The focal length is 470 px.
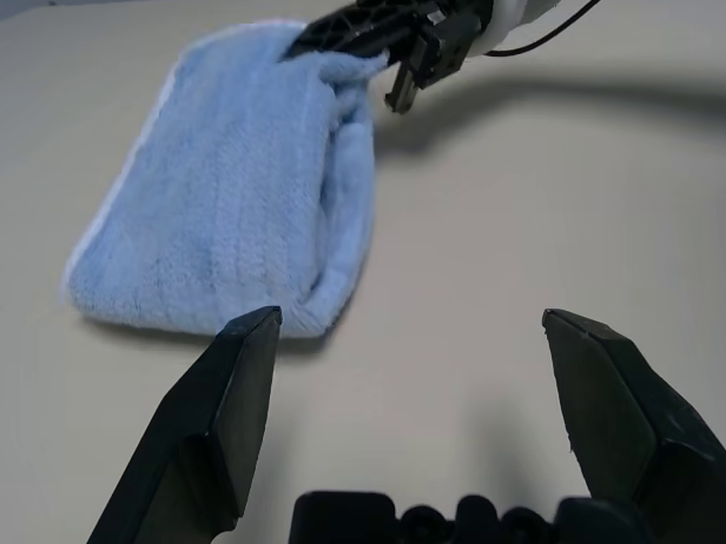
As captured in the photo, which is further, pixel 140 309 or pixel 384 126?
pixel 384 126

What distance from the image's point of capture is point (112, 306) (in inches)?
8.06

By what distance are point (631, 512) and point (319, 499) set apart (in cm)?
4.2

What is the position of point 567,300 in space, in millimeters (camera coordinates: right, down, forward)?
(92, 13, 208)

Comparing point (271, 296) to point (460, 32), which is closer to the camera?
point (271, 296)

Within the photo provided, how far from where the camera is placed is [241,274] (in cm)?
19.0

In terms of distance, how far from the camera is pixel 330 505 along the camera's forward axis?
0.066 metres

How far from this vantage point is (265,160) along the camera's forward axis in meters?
0.215

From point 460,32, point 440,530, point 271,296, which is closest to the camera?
point 440,530

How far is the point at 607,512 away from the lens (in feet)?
0.202

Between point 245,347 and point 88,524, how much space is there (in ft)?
0.408

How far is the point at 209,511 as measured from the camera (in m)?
0.081

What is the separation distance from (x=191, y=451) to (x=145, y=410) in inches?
5.48

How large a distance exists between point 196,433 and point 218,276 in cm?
12.5

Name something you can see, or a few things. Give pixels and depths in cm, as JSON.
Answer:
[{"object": "towel", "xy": [226, 198], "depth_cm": 20.9}]

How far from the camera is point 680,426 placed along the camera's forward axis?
0.240ft

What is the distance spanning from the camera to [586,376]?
98mm

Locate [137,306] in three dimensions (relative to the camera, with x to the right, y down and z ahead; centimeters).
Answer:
(-9.8, 1.5, 20.1)
